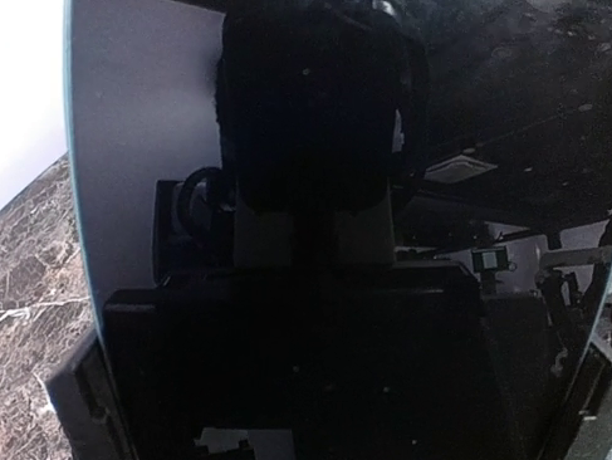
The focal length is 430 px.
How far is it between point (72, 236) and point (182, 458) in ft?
1.64

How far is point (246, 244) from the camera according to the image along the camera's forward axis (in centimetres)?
5.3

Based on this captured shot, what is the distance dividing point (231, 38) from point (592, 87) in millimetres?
43

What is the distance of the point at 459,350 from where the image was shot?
0.05 meters

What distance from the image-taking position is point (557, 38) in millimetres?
39

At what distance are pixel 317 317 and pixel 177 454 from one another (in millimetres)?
34

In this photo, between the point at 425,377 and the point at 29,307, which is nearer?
the point at 425,377

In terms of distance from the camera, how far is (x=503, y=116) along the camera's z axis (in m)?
0.04

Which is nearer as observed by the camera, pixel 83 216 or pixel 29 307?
pixel 83 216

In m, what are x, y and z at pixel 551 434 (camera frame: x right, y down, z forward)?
(0.040, 0.033, 0.057)

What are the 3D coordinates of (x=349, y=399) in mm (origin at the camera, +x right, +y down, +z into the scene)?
(6, 23, 56)

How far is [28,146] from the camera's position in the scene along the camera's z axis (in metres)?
0.57

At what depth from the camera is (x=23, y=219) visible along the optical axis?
0.52 m

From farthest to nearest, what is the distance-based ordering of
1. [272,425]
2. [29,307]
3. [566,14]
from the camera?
[29,307] > [272,425] > [566,14]

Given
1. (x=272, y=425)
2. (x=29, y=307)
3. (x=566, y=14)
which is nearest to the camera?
(x=566, y=14)

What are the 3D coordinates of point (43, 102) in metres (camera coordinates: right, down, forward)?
(-0.406, -0.200, 0.563)

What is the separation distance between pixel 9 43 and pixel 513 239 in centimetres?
67.7

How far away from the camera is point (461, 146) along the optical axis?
0.05 metres

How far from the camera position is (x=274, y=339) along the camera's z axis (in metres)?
0.06

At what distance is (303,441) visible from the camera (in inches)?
2.32

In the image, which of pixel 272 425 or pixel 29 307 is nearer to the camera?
pixel 272 425
